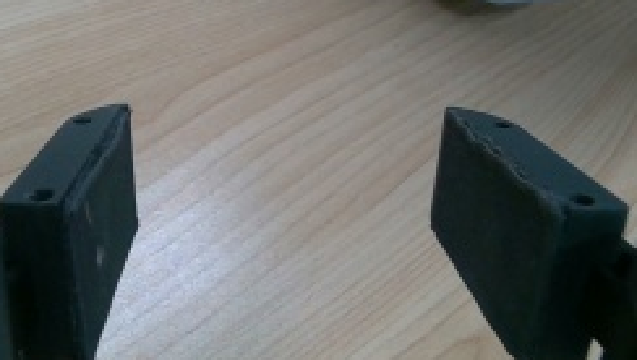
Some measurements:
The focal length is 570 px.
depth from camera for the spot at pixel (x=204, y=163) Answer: about 18.9 centimeters
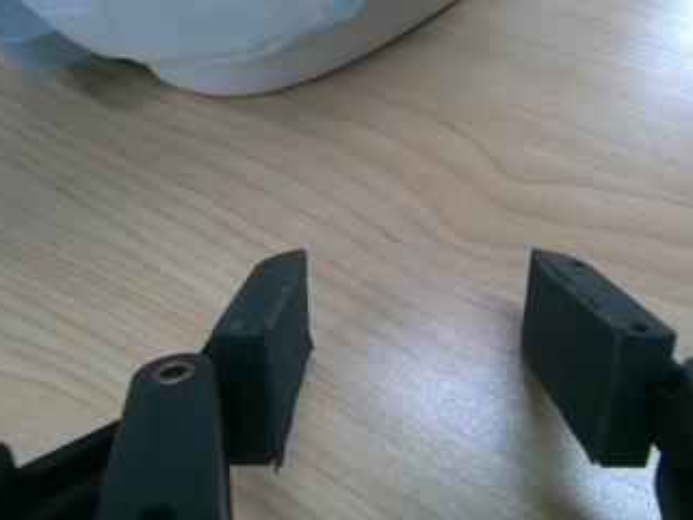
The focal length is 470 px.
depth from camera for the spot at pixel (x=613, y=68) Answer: about 15.0 centimeters
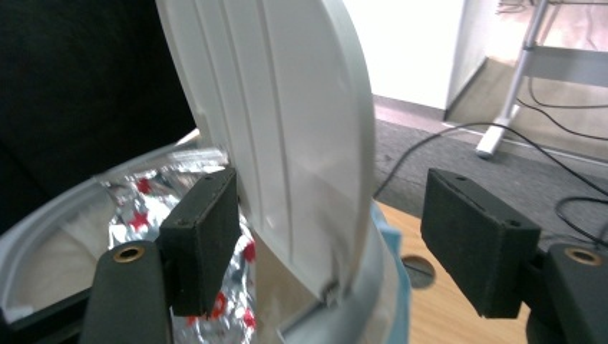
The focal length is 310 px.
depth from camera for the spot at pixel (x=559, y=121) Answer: about 154.4 centimeters
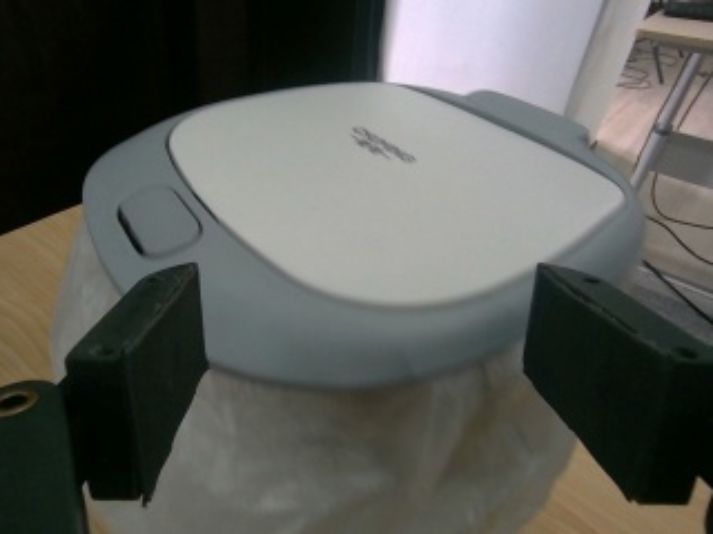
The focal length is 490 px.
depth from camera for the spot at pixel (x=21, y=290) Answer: about 46.9 centimeters
